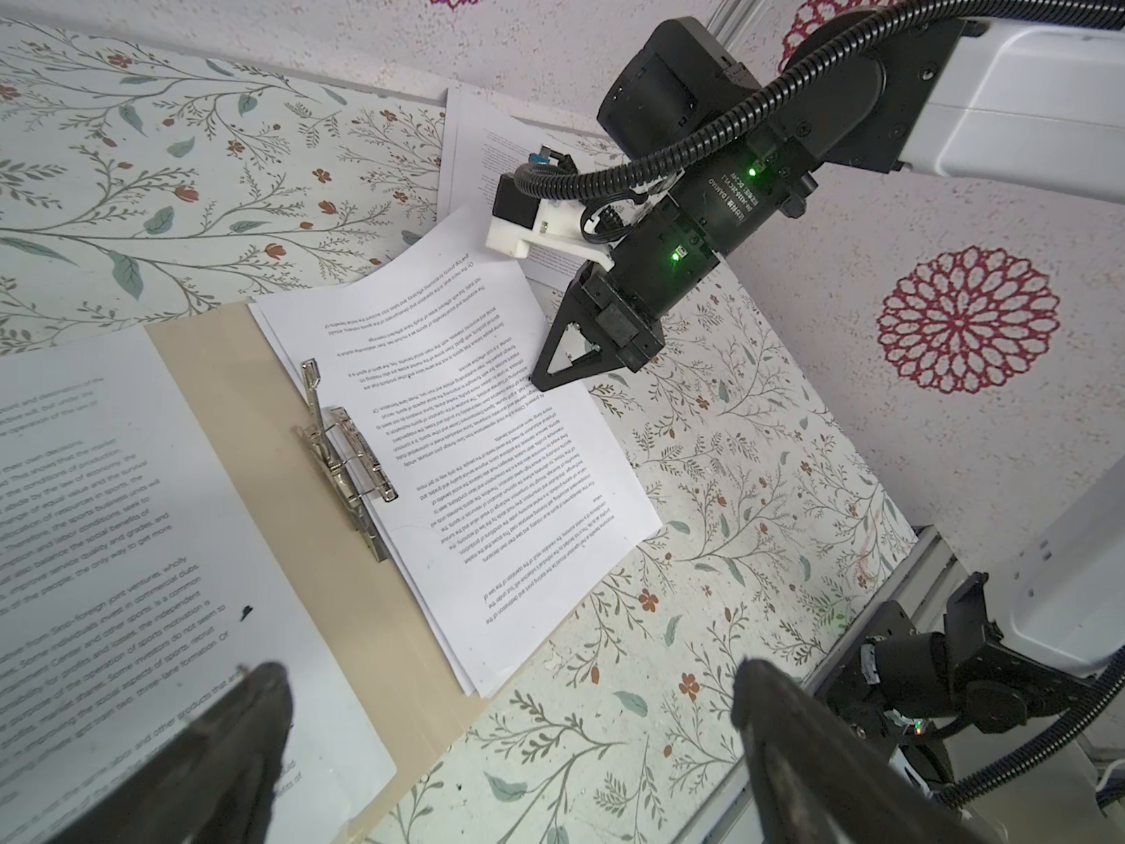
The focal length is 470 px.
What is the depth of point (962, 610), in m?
0.378
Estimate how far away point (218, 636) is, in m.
0.247
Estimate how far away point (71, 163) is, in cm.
33.7
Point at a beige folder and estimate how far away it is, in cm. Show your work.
Position in the image: (225, 367)
Opposite edges: (237, 304), (415, 781)
Size in the image = sqrt((415 - 237)^2 + (781 - 304)^2) = 509 px
Actual size ≈ 31.0 cm
Distance = focal length * actual size / size in the image = 470 * 31.0 / 509 = 28.6 cm
